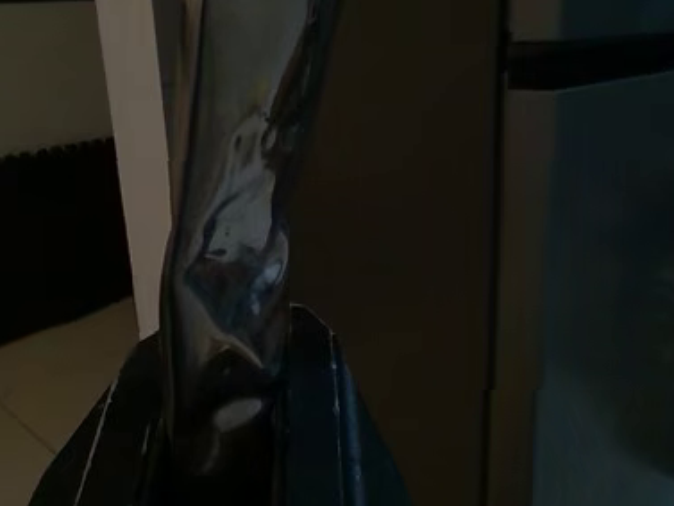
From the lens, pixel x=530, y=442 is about 68.6 centimetres away.
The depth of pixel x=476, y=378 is 70.3 centimetres.
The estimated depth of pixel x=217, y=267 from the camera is 6.9 centimetres.
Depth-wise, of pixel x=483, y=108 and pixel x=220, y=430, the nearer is pixel x=220, y=430.
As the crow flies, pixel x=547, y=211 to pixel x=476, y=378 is 18.3 centimetres.
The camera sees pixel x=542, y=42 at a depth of 58.8 centimetres.
